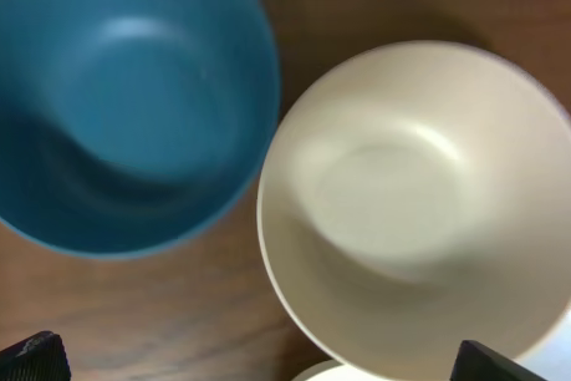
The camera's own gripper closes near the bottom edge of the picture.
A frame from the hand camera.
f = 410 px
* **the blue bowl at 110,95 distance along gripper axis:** 0.207 m
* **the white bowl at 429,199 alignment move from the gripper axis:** right by 0.115 m, down by 0.026 m
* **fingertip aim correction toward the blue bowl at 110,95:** left by 0.098 m, up by 0.037 m
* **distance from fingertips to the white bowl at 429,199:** 0.213 m
